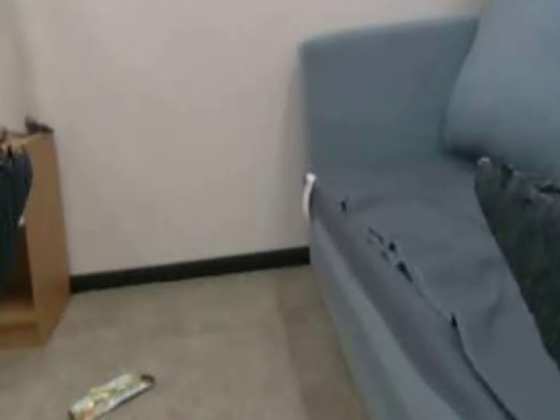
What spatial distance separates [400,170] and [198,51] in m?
0.71

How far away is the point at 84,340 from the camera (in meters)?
1.45

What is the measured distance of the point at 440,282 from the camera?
77.5 centimetres

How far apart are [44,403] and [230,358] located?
0.46 m

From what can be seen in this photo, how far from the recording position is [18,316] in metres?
1.43

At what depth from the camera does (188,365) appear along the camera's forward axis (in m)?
1.32

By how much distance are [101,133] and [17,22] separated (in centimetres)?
38.4

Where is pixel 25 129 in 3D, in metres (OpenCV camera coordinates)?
(-0.855, -0.203, 1.642)

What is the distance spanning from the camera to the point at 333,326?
1356mm

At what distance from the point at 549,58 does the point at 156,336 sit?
1.08 m

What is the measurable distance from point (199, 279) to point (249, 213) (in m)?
0.24

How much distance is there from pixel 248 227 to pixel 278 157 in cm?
20.7

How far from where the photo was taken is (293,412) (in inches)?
45.52

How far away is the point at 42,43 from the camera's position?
160.5 centimetres

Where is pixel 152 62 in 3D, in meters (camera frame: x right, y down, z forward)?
(-0.420, -0.366, 1.662)

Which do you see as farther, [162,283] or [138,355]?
[162,283]

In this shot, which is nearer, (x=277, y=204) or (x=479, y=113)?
(x=479, y=113)

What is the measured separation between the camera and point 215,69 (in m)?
1.69

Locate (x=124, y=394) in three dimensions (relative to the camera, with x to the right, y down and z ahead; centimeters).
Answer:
(-36.6, 32.5, 120.3)

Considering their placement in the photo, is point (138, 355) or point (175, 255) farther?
point (175, 255)

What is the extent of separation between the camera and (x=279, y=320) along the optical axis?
1.51 meters
